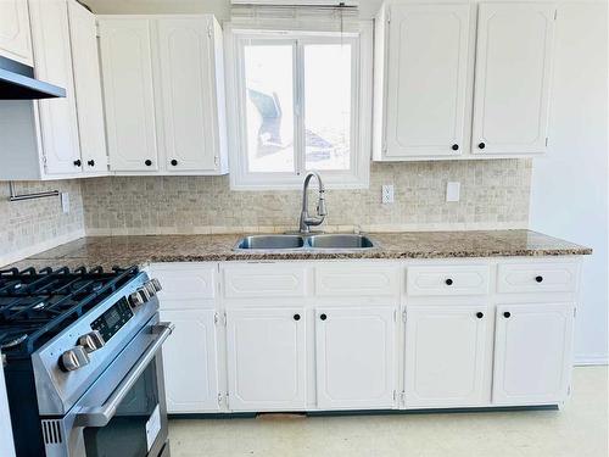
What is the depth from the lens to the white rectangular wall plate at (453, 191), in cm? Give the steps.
Edge pixels: (452, 181), (452, 202)
True span parallel to the image plane ≈ 13.4 cm
Span in the image = 202 − 181 = 21 px
Focal length ≈ 390 px
Distance from the camera = focal length × true span ÷ span in the image = 390 × 13.4 ÷ 21 = 248.9 cm
